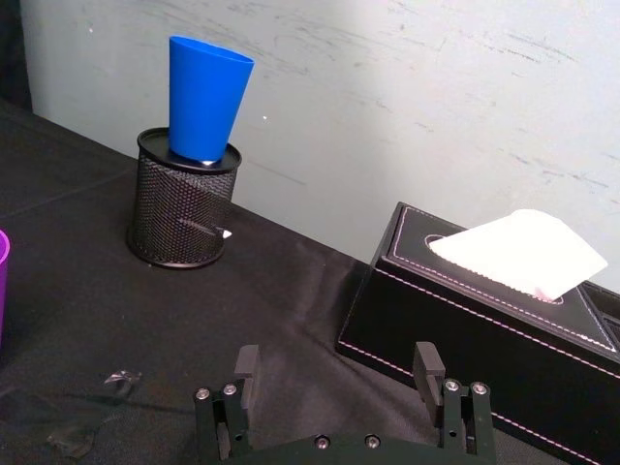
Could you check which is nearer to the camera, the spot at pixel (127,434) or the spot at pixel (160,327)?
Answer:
spot at pixel (127,434)
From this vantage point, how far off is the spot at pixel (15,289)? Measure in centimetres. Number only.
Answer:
26.0
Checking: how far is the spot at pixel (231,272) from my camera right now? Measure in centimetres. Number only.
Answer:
34.9
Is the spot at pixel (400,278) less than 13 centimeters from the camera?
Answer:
nope
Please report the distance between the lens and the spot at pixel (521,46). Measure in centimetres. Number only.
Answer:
52.7
